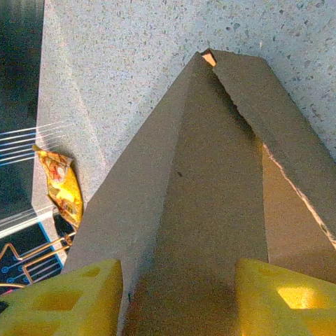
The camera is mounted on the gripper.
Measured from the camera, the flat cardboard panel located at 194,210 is 10 centimeters away.
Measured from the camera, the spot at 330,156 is 16 centimeters away.
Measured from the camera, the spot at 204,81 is 15 centimeters away.
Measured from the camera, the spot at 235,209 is 12 centimeters away.
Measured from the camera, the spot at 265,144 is 14 centimeters away.
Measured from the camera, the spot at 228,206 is 11 centimeters away.
